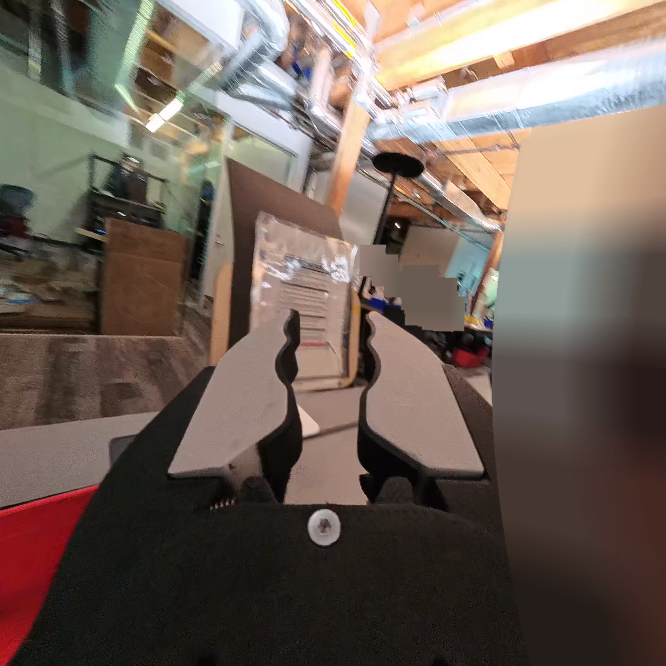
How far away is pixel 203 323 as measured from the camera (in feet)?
10.790

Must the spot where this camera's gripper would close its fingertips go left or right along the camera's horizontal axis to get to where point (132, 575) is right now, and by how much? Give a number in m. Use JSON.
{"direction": "left", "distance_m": 0.031}

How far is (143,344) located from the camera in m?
2.360

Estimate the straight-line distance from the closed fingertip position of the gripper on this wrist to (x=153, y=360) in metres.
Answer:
2.468

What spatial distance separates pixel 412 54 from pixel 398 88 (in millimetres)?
599

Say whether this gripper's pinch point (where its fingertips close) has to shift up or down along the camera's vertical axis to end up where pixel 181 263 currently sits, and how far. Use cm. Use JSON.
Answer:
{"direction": "up", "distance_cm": 60.5}

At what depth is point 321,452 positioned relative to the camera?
589 millimetres

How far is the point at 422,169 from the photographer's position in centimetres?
205.0

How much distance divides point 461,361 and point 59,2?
6.537m

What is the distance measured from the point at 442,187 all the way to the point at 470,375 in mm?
3136

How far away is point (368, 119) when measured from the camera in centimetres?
326.1

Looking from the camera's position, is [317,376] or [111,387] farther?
[111,387]

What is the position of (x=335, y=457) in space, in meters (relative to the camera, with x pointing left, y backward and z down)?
(-0.005, -0.589, 0.262)

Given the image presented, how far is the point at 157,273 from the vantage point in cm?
239.9

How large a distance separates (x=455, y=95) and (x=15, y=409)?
3.860m

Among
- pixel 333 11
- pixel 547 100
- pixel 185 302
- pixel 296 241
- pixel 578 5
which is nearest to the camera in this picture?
pixel 296 241

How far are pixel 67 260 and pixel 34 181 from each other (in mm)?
1831

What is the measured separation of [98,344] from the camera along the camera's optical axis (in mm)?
2178

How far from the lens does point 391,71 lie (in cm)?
258.0

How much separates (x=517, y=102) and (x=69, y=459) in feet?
10.600

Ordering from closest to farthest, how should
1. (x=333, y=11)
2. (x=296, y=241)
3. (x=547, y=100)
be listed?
1. (x=296, y=241)
2. (x=547, y=100)
3. (x=333, y=11)

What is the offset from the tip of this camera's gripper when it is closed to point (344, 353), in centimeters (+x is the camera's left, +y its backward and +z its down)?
(-2.6, -49.7, 5.6)

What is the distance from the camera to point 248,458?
0.215 ft

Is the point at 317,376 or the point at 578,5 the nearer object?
the point at 317,376

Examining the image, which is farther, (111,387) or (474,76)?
(474,76)

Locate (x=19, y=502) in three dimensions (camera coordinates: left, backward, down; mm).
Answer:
(385, -343, 208)

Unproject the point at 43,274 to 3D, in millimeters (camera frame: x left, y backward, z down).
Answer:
(3476, -3356, -698)
